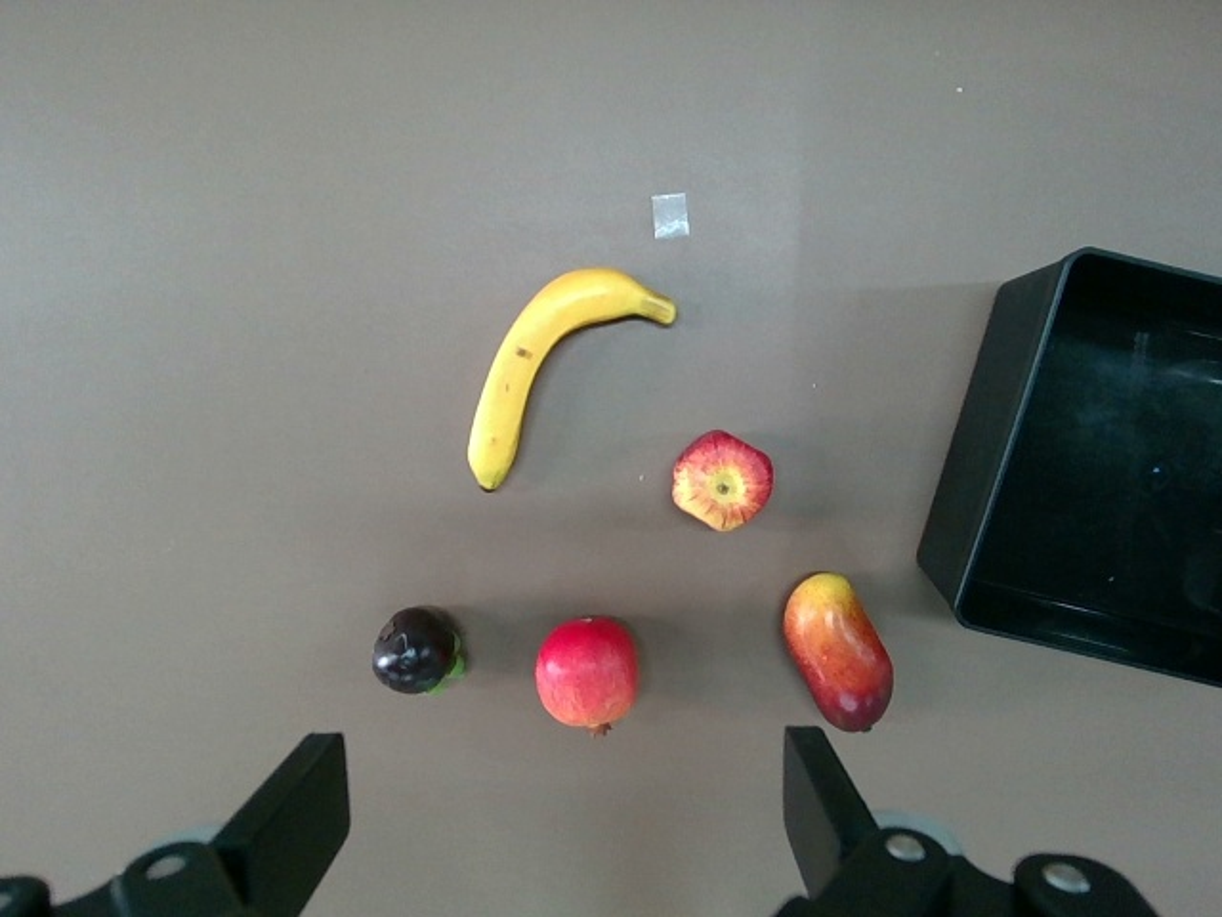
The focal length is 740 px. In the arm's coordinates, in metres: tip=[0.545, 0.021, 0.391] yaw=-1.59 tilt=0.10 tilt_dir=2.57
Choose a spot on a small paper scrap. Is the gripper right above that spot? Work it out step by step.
Small paper scrap: at (669, 214)
Where the gripper would land: (630, 459)
Offset right in the image: about 0.030 m
Offset up in the image: about 0.176 m
Image right, in the arm's axes = (cos(yaw), sin(yaw)) = (cos(-1.59), sin(-1.59)) = (-0.019, -1.000)
Image up, in the arm's axes = (-sin(yaw), cos(yaw)) = (1.000, -0.019)
Move = offset right * image right + offset up * image up = 0.030 * (-0.019, -1.000) + 0.176 * (1.000, -0.019) = (0.175, -0.033) m
Goal = tip + move = (0.545, 0.021) + (0.175, -0.033) = (0.720, -0.012) m
Length of the move = sqrt(0.175^2 + (-0.033)^2) = 0.178 m
Lined up (within 0.02 m)? 0.178 >= 0.02, so no
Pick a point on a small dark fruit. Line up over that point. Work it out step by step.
Small dark fruit: at (415, 652)
Where the gripper would land: (630, 459)
Offset right in the image: about -0.153 m
Offset up in the image: about -0.128 m
Image right, in the arm's axes = (cos(yaw), sin(yaw)) = (cos(-1.59), sin(-1.59)) = (-0.019, -1.000)
Image up, in the arm's axes = (-sin(yaw), cos(yaw)) = (1.000, -0.019)
Move = offset right * image right + offset up * image up = -0.153 * (-0.019, -1.000) + (-0.128) * (1.000, -0.019) = (-0.125, 0.155) m
Goal = tip + move = (0.545, 0.021) + (-0.125, 0.155) = (0.420, 0.176) m
Length of the move = sqrt((-0.125)^2 + 0.155^2) = 0.199 m
Already lined up (within 0.02 m)? 0.199 >= 0.02, so no
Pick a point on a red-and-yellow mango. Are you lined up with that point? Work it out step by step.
Red-and-yellow mango: at (839, 652)
Where the gripper would land: (630, 459)
Offset right in the image: about 0.149 m
Offset up in the image: about -0.133 m
Image right, in the arm's axes = (cos(yaw), sin(yaw)) = (cos(-1.59), sin(-1.59)) = (-0.019, -1.000)
Image up, in the arm's axes = (-sin(yaw), cos(yaw)) = (1.000, -0.019)
Move = offset right * image right + offset up * image up = 0.149 * (-0.019, -1.000) + (-0.133) * (1.000, -0.019) = (-0.136, -0.146) m
Goal = tip + move = (0.545, 0.021) + (-0.136, -0.146) = (0.409, -0.125) m
Length of the move = sqrt((-0.136)^2 + (-0.146)^2) = 0.200 m
Lined up (within 0.02 m)? 0.200 >= 0.02, so no
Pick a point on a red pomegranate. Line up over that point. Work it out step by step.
Red pomegranate: at (587, 673)
Where the gripper would land: (630, 459)
Offset right in the image: about -0.029 m
Offset up in the image: about -0.138 m
Image right, in the arm's axes = (cos(yaw), sin(yaw)) = (cos(-1.59), sin(-1.59)) = (-0.019, -1.000)
Image up, in the arm's axes = (-sin(yaw), cos(yaw)) = (1.000, -0.019)
Move = offset right * image right + offset up * image up = -0.029 * (-0.019, -1.000) + (-0.138) * (1.000, -0.019) = (-0.137, 0.032) m
Goal = tip + move = (0.545, 0.021) + (-0.137, 0.032) = (0.408, 0.053) m
Length of the move = sqrt((-0.137)^2 + 0.032^2) = 0.141 m
Already lined up (within 0.02 m)? 0.141 >= 0.02, so no
